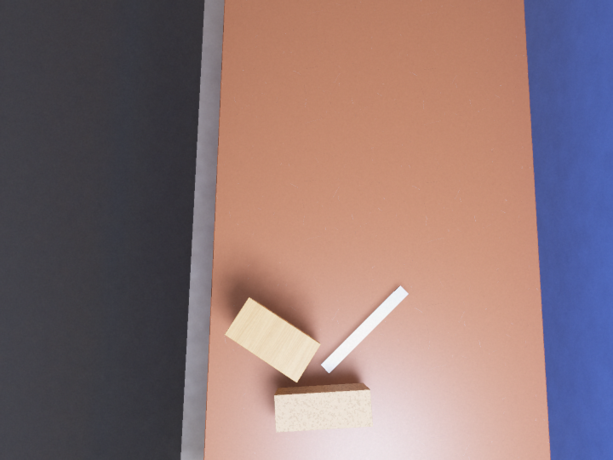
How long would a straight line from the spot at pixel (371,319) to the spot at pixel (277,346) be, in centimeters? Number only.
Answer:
25
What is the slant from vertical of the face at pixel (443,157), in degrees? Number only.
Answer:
90
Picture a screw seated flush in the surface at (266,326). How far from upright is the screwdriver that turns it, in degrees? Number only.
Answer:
0
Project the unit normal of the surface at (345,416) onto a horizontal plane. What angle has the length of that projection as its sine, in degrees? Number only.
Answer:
0
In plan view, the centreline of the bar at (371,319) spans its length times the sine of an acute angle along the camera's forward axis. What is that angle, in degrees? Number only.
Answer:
44
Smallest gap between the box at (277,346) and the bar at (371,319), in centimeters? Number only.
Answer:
3
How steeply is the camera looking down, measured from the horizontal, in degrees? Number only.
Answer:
80
